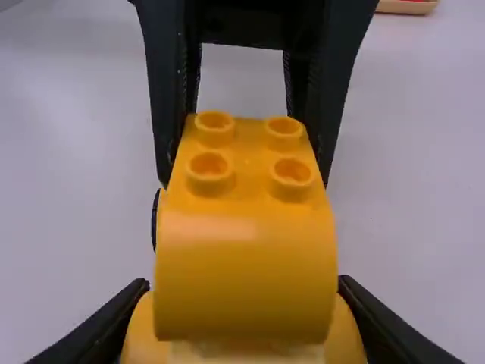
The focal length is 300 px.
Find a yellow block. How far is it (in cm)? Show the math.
Position in the image: (246, 263)
Edges: (157, 225), (333, 227)
Size in the image = √((333 − 157)² + (227 − 225)²) = 176 px
Physical size ≈ 3.3 cm
Depth = focal length × physical size / size in the image = 300 × 3.3 / 176 = 5.6 cm
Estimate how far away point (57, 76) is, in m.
0.226
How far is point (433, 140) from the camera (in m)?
0.183
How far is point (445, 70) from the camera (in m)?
0.256
